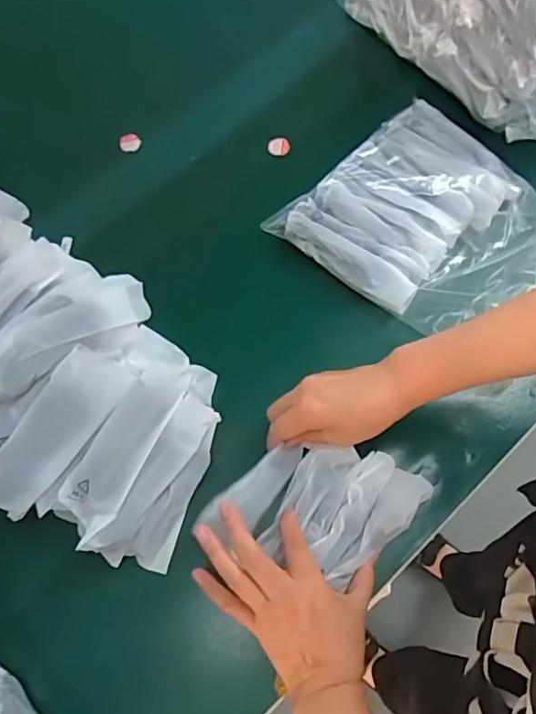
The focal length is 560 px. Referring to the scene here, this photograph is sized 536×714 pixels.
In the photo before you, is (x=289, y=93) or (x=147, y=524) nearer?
(x=147, y=524)

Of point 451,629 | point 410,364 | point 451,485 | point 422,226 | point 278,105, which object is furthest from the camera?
point 451,629

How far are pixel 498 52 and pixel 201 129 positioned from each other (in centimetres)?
31.9

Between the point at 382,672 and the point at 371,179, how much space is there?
3.018 feet

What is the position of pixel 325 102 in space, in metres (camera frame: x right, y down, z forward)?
(0.070, -0.303, 0.695)

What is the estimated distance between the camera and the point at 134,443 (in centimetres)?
47.2

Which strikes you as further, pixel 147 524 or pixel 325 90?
pixel 325 90

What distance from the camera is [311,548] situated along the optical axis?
45.9cm

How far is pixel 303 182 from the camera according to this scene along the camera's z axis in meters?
0.681

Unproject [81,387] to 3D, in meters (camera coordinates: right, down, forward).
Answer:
(-0.152, 0.026, 0.462)

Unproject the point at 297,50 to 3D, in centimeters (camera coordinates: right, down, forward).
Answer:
(3.7, -37.6, 72.0)

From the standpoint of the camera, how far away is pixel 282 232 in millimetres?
606

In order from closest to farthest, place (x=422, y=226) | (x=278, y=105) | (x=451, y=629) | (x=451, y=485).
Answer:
(x=451, y=485) < (x=422, y=226) < (x=278, y=105) < (x=451, y=629)

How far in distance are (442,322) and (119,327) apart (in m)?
0.312

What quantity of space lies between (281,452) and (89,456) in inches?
6.33

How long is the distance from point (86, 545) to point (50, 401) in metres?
0.121

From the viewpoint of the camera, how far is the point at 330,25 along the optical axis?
0.733 meters

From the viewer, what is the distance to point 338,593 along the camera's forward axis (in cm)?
44.2

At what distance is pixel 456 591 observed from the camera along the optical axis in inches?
42.17

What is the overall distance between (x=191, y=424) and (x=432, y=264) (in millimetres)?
292

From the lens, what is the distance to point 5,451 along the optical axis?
1.492 feet

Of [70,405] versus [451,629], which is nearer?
[70,405]

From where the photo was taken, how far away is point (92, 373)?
1.521ft
